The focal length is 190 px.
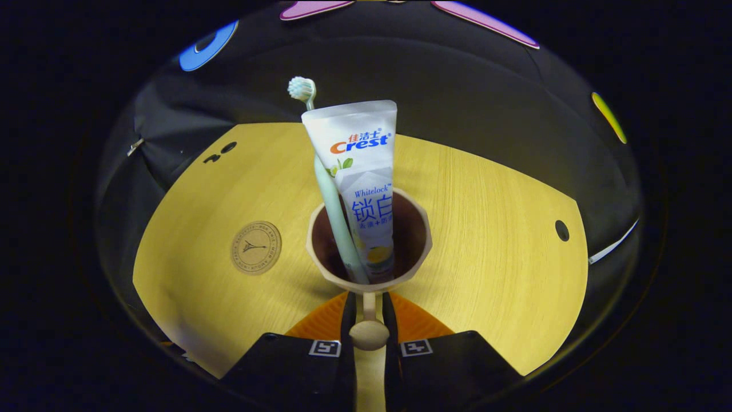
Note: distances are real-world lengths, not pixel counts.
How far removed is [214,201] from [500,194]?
21.49 inches

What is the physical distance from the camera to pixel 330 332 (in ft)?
0.257

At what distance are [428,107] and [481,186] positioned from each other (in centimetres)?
17.9

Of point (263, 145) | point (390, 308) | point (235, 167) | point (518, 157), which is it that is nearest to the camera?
point (390, 308)

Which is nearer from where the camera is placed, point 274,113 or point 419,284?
point 419,284

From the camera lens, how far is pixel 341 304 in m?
0.113

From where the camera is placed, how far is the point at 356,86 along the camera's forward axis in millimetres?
248

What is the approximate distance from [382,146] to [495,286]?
24.5cm

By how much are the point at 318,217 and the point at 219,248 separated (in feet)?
0.820

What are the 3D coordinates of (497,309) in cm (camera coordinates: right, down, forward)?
(17.3, 14.7, 16.5)

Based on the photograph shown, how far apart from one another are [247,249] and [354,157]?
0.795ft

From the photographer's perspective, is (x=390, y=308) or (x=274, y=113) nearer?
(x=390, y=308)

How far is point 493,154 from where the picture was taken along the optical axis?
0.291m

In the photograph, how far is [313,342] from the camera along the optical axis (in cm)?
6.3

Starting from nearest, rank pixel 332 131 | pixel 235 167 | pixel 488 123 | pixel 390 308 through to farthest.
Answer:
pixel 332 131 < pixel 390 308 < pixel 488 123 < pixel 235 167

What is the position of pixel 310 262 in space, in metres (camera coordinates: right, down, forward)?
(-0.072, 0.074, 0.218)

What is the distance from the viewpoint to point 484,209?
0.251m

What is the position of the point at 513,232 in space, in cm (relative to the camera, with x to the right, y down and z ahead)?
(23.5, 3.7, 22.5)

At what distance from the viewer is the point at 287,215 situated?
0.846ft

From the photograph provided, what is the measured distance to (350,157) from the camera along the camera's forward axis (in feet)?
0.264

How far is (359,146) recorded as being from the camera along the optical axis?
3.08 inches

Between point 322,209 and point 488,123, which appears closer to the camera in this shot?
point 322,209

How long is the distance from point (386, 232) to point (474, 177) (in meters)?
0.268
